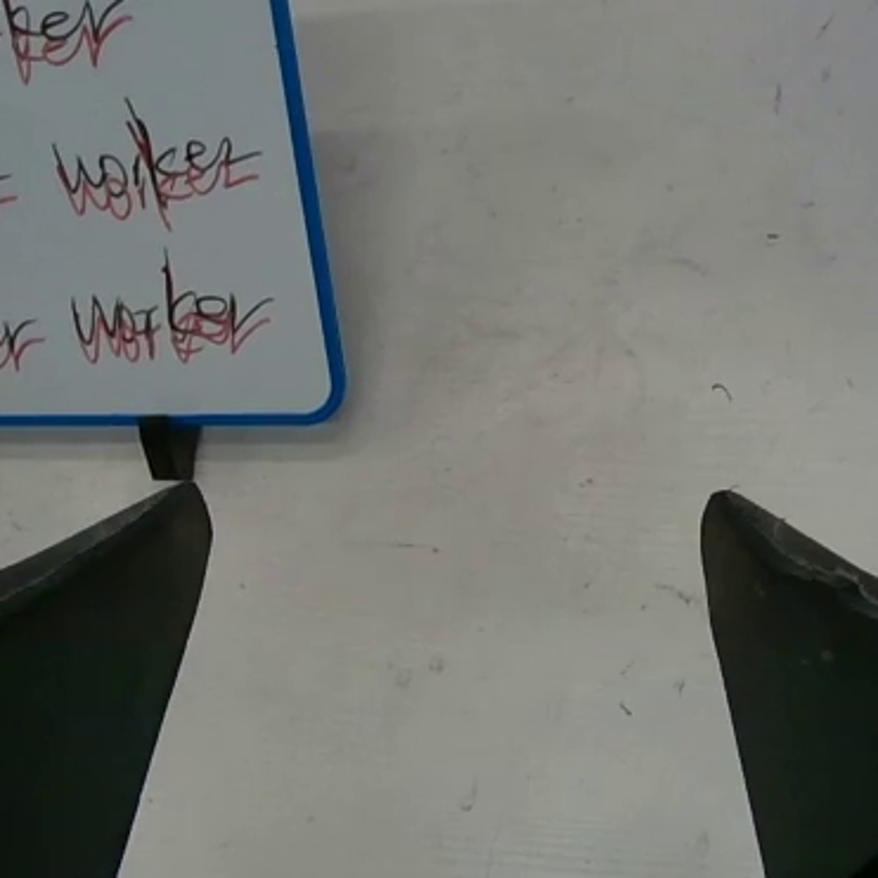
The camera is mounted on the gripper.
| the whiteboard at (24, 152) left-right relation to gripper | left |
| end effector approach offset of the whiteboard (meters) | 0.237 |
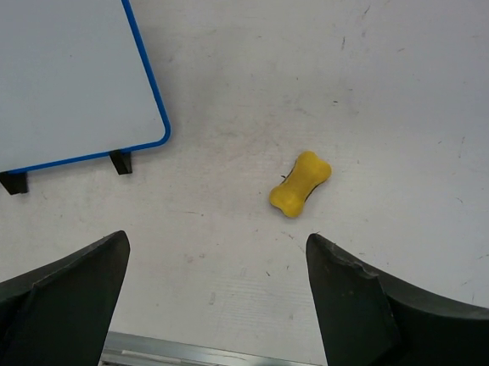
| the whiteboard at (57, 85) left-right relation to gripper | left |
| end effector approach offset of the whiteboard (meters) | 0.230 |
